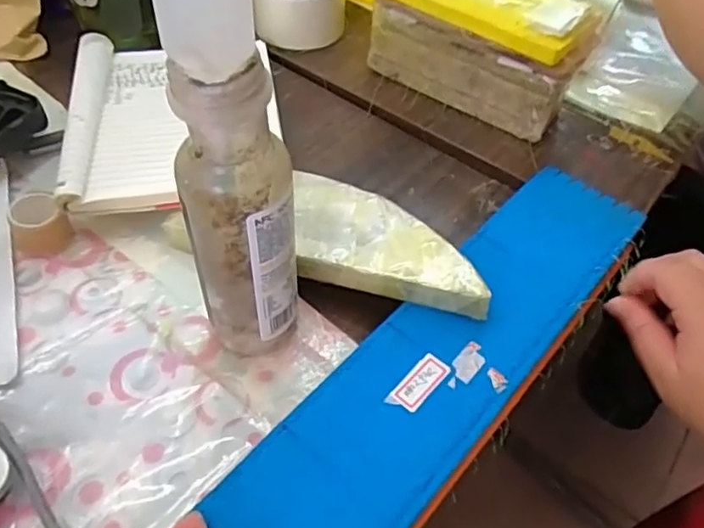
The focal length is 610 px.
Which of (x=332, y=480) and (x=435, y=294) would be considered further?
(x=435, y=294)

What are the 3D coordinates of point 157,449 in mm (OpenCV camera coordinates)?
(-101, 97, 324)

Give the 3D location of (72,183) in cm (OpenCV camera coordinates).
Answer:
(-17.5, -5.0, 38.7)

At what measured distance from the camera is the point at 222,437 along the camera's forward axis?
1.086 ft

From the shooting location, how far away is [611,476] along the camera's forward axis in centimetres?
95.1

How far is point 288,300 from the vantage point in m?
0.335

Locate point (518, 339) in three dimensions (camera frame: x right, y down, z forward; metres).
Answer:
(0.094, 0.043, 0.344)

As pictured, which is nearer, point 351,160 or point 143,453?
point 143,453

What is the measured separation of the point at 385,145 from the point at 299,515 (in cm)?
29.1

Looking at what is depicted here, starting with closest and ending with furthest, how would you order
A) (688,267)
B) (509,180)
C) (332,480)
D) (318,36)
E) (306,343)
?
(332,480) < (688,267) < (306,343) < (509,180) < (318,36)

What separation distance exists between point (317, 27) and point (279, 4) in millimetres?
38

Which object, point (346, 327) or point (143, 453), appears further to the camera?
point (346, 327)

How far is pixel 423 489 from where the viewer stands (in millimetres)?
293

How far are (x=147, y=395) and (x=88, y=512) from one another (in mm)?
66

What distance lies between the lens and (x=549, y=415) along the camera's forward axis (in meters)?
0.993

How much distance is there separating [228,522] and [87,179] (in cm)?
23.8

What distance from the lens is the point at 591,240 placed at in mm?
392

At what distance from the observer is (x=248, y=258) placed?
289 mm

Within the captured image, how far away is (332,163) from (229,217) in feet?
0.691

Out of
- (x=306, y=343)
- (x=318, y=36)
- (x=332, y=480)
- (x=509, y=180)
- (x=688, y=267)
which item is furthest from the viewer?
(x=318, y=36)

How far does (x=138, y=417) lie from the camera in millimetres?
337

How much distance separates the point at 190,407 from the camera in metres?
0.341

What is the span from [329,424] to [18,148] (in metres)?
0.298
